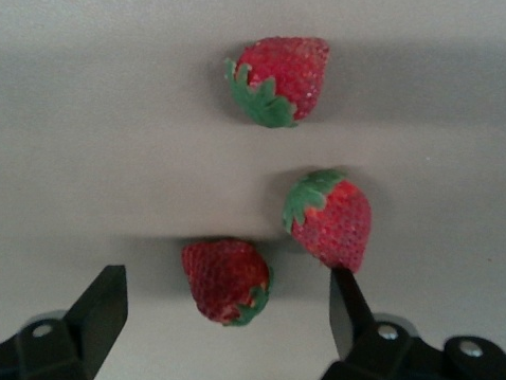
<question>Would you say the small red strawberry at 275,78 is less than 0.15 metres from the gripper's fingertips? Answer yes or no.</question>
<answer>Yes</answer>
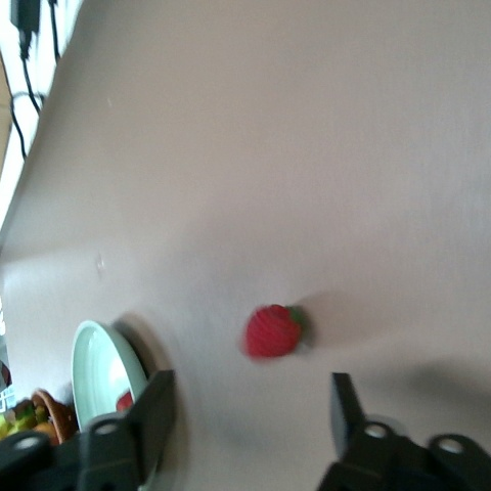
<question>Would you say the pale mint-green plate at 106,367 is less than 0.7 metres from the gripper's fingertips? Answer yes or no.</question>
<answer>Yes</answer>
